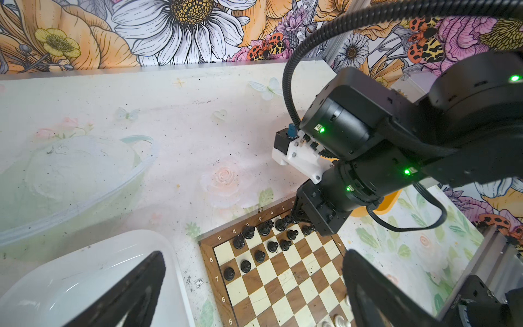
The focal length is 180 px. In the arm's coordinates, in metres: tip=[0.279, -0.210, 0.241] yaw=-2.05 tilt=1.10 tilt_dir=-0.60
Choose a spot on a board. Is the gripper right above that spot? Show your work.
Board: pixel (291, 292)
Where the gripper would land: (216, 285)
Gap right in the image ≈ 0.115 m
Gap up in the image ≈ -0.007 m
Image right, in the arm's axes = (cos(yaw), sin(yaw)) = (cos(-2.05), sin(-2.05)) = (-0.461, -0.887)
Image up, in the arm's axes = (-sin(yaw), cos(yaw)) = (0.887, -0.461)
Move = gap right × image right + gap up × image up = 0.115 × (-0.461, -0.887) + (-0.007) × (0.887, -0.461) = (-0.059, -0.099) m
Target = tip + move = (0.279, -0.210) + (-0.059, -0.099) = (0.220, -0.309) m
Distance to move = √((-0.059)² + (-0.099)²) = 0.115 m
Lined up (within 0.02 m)? 0.115 ≥ 0.02, so no
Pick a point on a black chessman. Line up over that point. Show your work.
Black chessman: pixel (248, 233)
Where the gripper would land: (216, 285)
Gap right in the image ≈ 0.041 m
Gap up in the image ≈ 0.066 m
Image right, in the arm's axes = (cos(yaw), sin(yaw)) = (cos(-2.05), sin(-2.05)) = (-0.461, -0.887)
Image up, in the arm's axes = (-sin(yaw), cos(yaw)) = (0.887, -0.461)
Move = gap right × image right + gap up × image up = 0.041 × (-0.461, -0.887) + 0.066 × (0.887, -0.461) = (0.040, -0.067) m
Target = tip + move = (0.279, -0.210) + (0.040, -0.067) = (0.319, -0.277) m
Distance to move = √(0.040² + (-0.067)²) = 0.078 m
Lined up before moving (within 0.02 m)? 0.078 ≥ 0.02, so no
